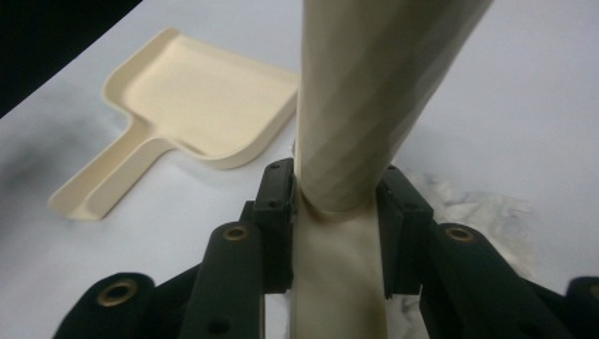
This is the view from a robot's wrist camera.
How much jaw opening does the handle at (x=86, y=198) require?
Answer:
~3.2cm
